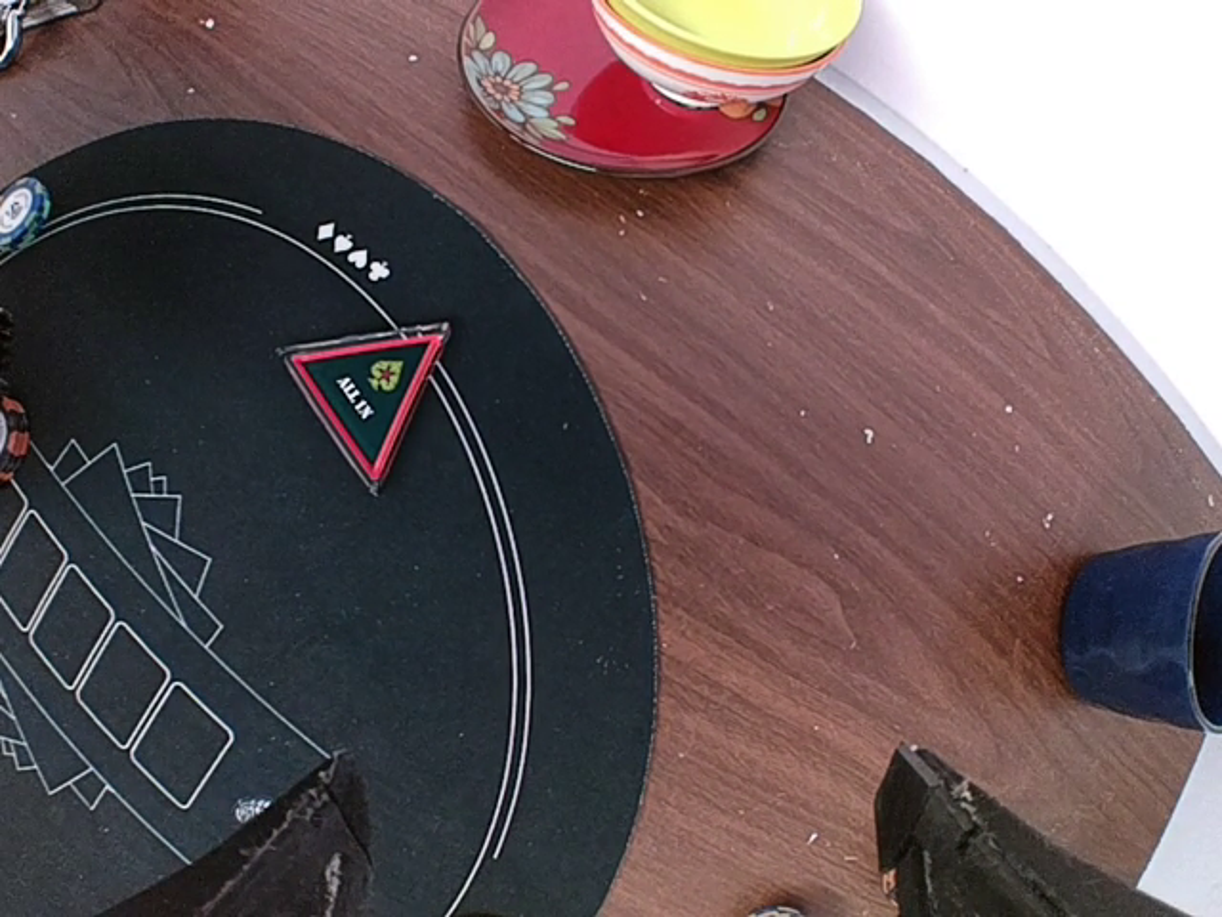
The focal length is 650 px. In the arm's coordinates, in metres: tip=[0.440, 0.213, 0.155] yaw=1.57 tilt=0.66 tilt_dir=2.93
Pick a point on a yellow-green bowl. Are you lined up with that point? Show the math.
Yellow-green bowl: pixel (739, 33)
Where the gripper would land if lowered vertically: (570, 690)
Error right in the image ≈ 0.062 m
Error up in the image ≈ 0.245 m
Image right, in the arm's axes = (cos(yaw), sin(yaw)) = (cos(1.57), sin(1.57)) = (0.001, 1.000)
Image up, in the arm's axes = (-sin(yaw), cos(yaw)) = (-1.000, 0.001)
Move = error right × image right + error up × image up = 0.062 × (0.001, 1.000) + 0.245 × (-1.000, 0.001) = (-0.245, 0.062) m
New position = tip + move = (0.440, 0.213) + (-0.245, 0.062) = (0.195, 0.275) m
Length of the move = √((-0.245)² + 0.062²) = 0.253 m
Lined up (within 0.02 m)? 0.253 ≥ 0.02, so no
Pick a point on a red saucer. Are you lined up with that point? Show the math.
Red saucer: pixel (545, 75)
Where the gripper would land if lowered vertically: (570, 690)
Error right in the image ≈ -0.014 m
Error up in the image ≈ 0.267 m
Image right, in the arm's axes = (cos(yaw), sin(yaw)) = (cos(1.57), sin(1.57)) = (0.001, 1.000)
Image up, in the arm's axes = (-sin(yaw), cos(yaw)) = (-1.000, 0.001)
Move = error right × image right + error up × image up = -0.014 × (0.001, 1.000) + 0.267 × (-1.000, 0.001) = (-0.267, -0.014) m
New position = tip + move = (0.440, 0.213) + (-0.267, -0.014) = (0.173, 0.199) m
Length of the move = √((-0.267)² + (-0.014)²) = 0.267 m
Lined up (within 0.02 m)? 0.267 ≥ 0.02, so no
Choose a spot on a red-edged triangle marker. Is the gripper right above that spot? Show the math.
Red-edged triangle marker: pixel (363, 383)
Where the gripper would land if lowered vertically: (570, 690)
Error right in the image ≈ -0.078 m
Error up in the image ≈ 0.113 m
Image right, in the arm's axes = (cos(yaw), sin(yaw)) = (cos(1.57), sin(1.57)) = (0.001, 1.000)
Image up, in the arm's axes = (-sin(yaw), cos(yaw)) = (-1.000, 0.001)
Move = error right × image right + error up × image up = -0.078 × (0.001, 1.000) + 0.113 × (-1.000, 0.001) = (-0.113, -0.078) m
New position = tip + move = (0.440, 0.213) + (-0.113, -0.078) = (0.327, 0.135) m
Length of the move = √((-0.113)² + (-0.078)²) = 0.137 m
Lined up (within 0.02 m)? 0.137 ≥ 0.02, so no
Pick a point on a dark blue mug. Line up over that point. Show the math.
Dark blue mug: pixel (1142, 606)
Where the gripper would land if lowered vertically: (570, 690)
Error right in the image ≈ 0.235 m
Error up in the image ≈ 0.012 m
Image right, in the arm's axes = (cos(yaw), sin(yaw)) = (cos(1.57), sin(1.57)) = (0.001, 1.000)
Image up, in the arm's axes = (-sin(yaw), cos(yaw)) = (-1.000, 0.001)
Move = error right × image right + error up × image up = 0.235 × (0.001, 1.000) + 0.012 × (-1.000, 0.001) = (-0.012, 0.235) m
New position = tip + move = (0.440, 0.213) + (-0.012, 0.235) = (0.428, 0.448) m
Length of the move = √((-0.012)² + 0.235²) = 0.235 m
Lined up already (within 0.02 m)? 0.235 ≥ 0.02, so no
